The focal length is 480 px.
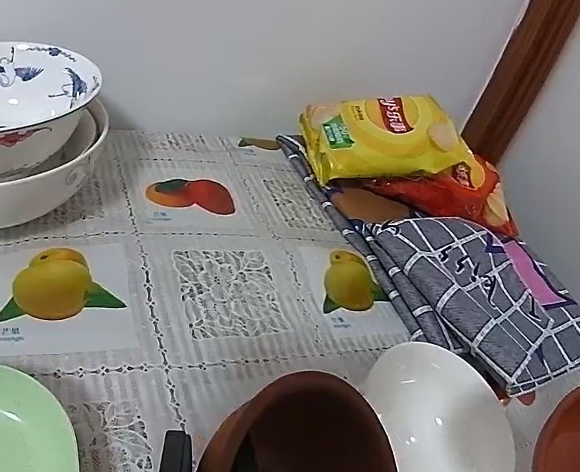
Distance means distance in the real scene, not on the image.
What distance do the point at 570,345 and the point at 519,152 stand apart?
1.168ft

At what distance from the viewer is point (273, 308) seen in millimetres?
358

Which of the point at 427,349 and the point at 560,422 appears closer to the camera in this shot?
the point at 560,422

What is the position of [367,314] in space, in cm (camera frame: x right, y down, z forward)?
(6.6, 6.4, 39.7)

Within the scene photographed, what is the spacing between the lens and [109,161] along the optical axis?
0.428m

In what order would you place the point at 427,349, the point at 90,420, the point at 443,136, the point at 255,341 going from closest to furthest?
the point at 90,420 < the point at 427,349 < the point at 255,341 < the point at 443,136

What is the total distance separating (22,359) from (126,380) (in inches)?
2.61

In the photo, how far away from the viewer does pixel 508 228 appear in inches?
21.16

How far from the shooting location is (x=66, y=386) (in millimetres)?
246

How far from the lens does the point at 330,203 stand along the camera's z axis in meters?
0.493

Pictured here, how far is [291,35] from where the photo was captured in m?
0.511

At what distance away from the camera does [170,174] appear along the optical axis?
17.46 inches

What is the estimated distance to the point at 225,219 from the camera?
16.48 inches

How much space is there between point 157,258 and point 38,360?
125 mm

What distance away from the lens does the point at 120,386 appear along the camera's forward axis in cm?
26.0

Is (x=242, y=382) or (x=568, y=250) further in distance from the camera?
(x=568, y=250)

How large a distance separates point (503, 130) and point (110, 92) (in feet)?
1.883

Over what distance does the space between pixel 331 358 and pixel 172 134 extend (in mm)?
303

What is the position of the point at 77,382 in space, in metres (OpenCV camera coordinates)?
(-0.124, 0.084, 0.251)

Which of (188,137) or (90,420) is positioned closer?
(90,420)

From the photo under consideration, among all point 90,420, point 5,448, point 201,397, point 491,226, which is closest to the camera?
point 5,448

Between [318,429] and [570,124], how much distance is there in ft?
2.223

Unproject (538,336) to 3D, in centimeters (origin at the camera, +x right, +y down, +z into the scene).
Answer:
(25.2, 8.6, 42.4)
